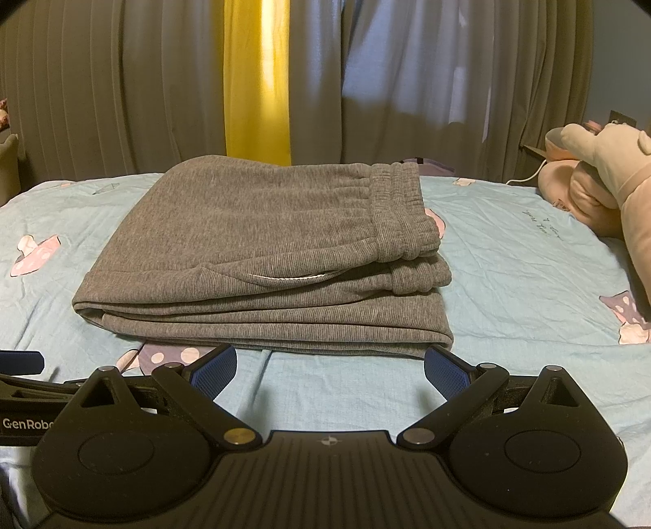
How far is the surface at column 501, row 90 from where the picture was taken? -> about 96.8cm
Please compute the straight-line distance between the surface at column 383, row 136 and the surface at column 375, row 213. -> about 105.1cm
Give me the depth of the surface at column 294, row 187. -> about 31.6cm
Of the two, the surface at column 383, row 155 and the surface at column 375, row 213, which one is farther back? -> the surface at column 383, row 155
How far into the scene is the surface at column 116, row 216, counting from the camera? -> about 35.8cm
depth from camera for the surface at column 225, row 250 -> about 24.1cm
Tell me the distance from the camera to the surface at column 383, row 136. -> about 113.3cm
